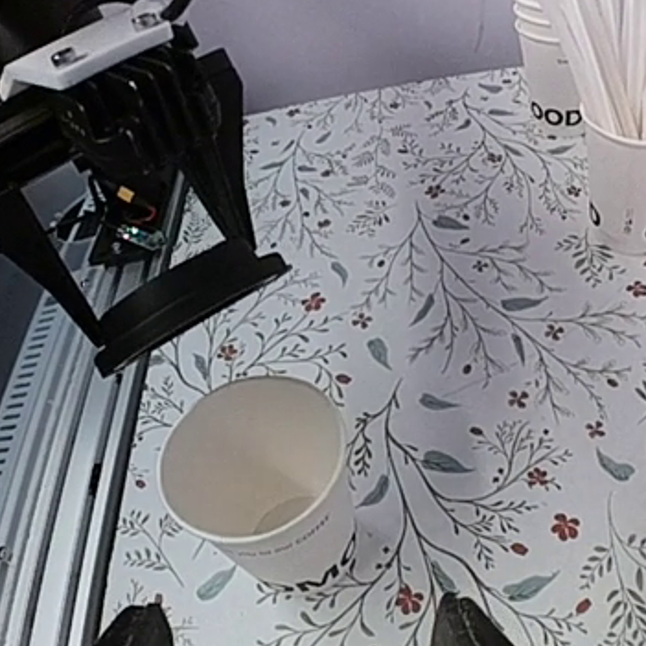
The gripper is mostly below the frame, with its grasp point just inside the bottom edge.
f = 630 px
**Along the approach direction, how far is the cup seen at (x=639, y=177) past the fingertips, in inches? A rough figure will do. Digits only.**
13

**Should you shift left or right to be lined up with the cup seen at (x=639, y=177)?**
right

